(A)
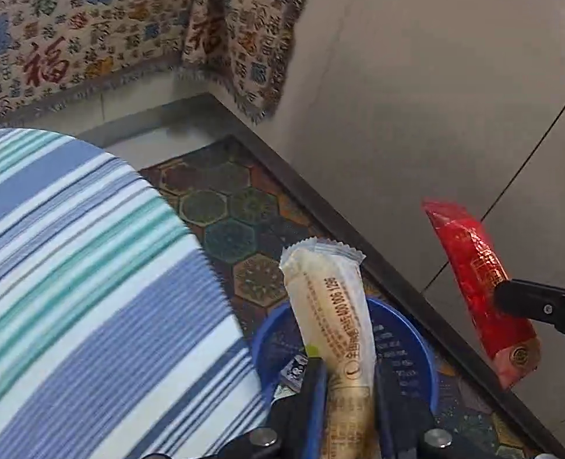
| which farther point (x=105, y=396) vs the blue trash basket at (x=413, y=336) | the blue trash basket at (x=413, y=336) |
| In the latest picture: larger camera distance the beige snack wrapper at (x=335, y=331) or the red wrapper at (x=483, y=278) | the red wrapper |
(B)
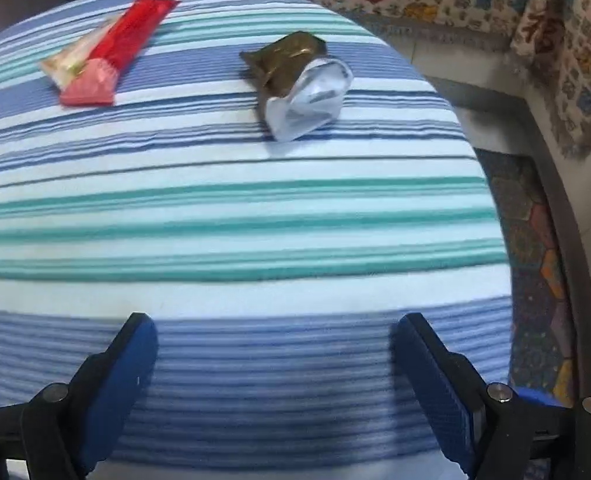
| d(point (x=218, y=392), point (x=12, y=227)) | 13 cm |
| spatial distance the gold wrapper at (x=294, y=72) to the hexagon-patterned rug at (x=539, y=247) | 76 cm |
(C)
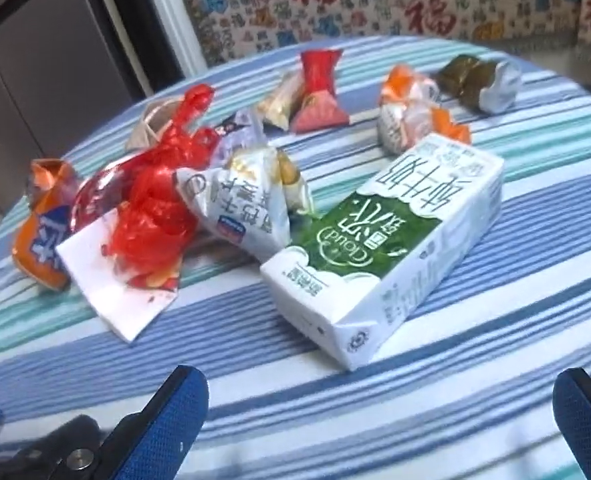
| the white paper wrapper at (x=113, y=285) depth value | 24 cm |
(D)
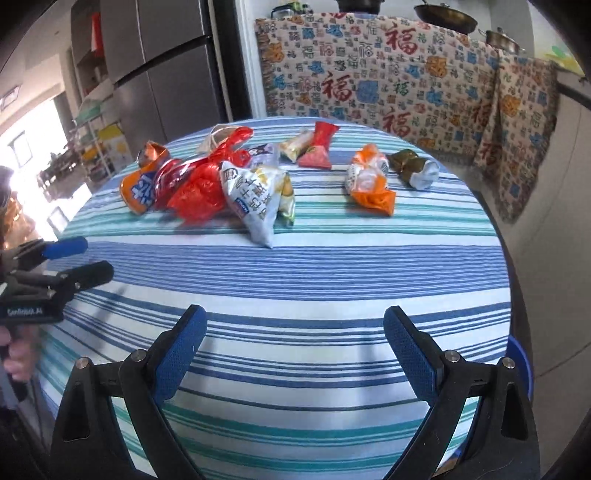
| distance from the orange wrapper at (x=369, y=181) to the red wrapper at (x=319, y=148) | 11 cm |
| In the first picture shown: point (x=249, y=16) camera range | 70 cm |
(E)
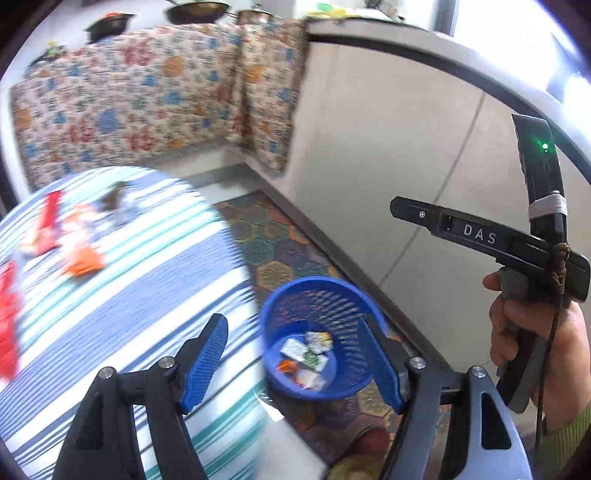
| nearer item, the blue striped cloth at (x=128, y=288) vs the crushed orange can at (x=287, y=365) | the blue striped cloth |
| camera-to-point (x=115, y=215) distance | 22 cm |
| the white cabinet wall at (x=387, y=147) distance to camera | 48 cm |
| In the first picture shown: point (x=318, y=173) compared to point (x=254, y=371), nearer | point (x=254, y=371) |
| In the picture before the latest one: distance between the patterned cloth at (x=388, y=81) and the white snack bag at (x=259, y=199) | 82 cm |
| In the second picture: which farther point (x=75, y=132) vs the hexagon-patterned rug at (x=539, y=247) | the hexagon-patterned rug at (x=539, y=247) |
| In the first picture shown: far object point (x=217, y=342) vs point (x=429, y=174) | point (x=429, y=174) |
